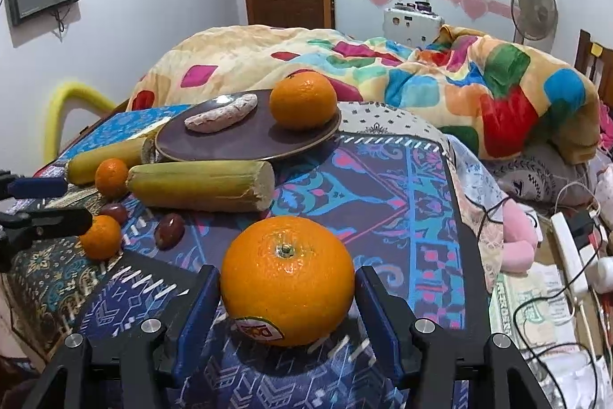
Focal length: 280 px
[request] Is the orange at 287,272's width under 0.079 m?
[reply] Yes
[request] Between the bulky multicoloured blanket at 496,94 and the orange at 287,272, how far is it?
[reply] Best guess: 64.6 cm.
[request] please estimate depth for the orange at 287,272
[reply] Somewhere near 9.8 cm.
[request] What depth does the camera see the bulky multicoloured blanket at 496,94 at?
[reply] 44.9 cm from the camera.
